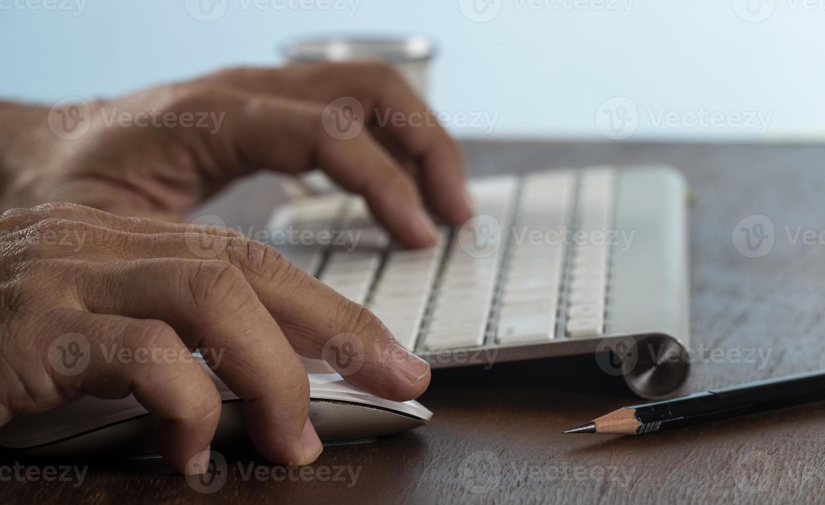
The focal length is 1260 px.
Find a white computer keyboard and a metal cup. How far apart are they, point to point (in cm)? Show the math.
White computer keyboard: at (513, 266), depth ≈ 42.7 cm
Metal cup: at (370, 49), depth ≈ 59.1 cm
Offset in the image plane ≈ 11.4 cm
Depth offset = 59.1 - 42.7 = 16.4 cm
Total distance = √(offset in the image plane² + depth offset²) = √(11.4² + 16.4²) = 20.0 cm
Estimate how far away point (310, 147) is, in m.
0.476
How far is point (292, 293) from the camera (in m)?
0.336
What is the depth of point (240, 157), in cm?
49.5
